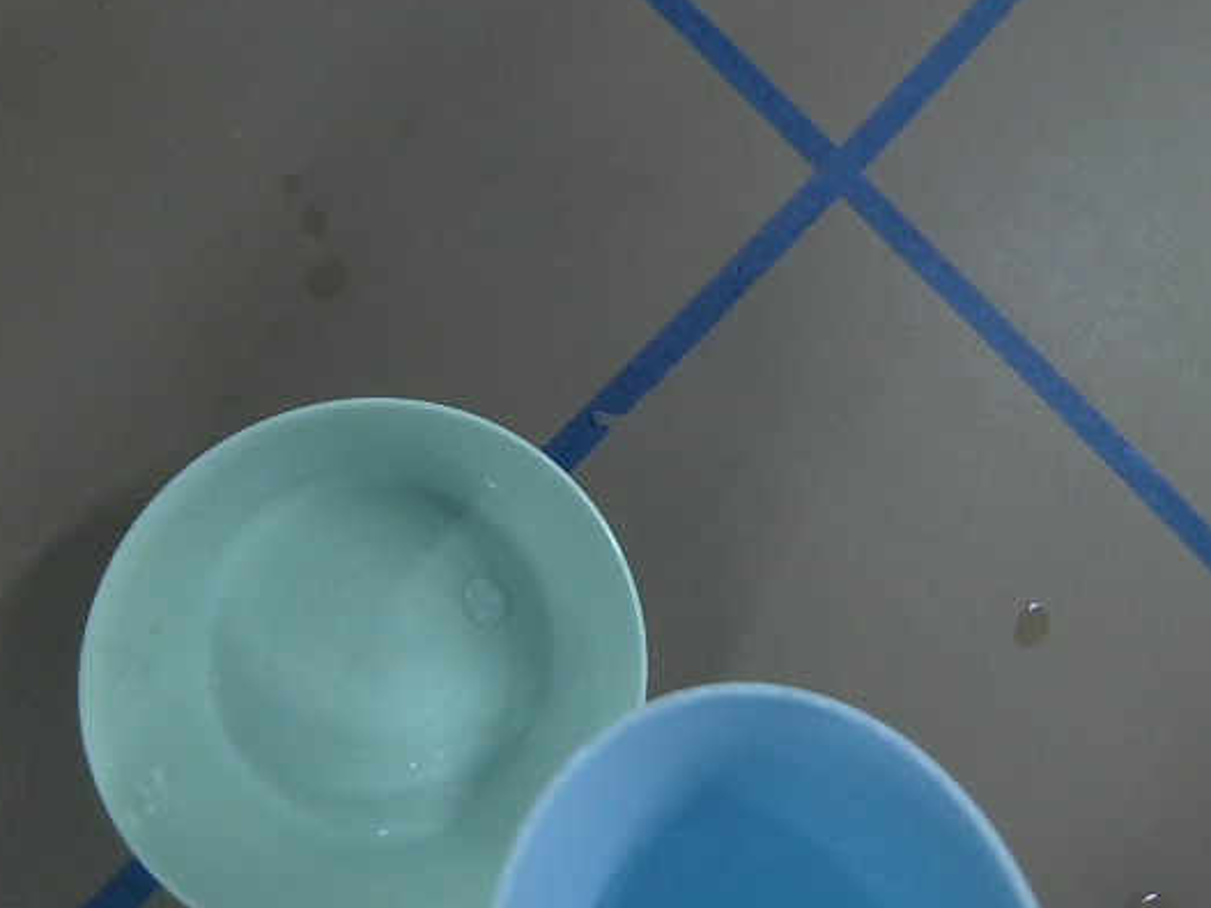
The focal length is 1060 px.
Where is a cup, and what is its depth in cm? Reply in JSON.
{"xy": [366, 621], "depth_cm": 27.1}
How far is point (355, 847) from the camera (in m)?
0.258
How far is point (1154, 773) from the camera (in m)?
0.313
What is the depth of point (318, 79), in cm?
28.8
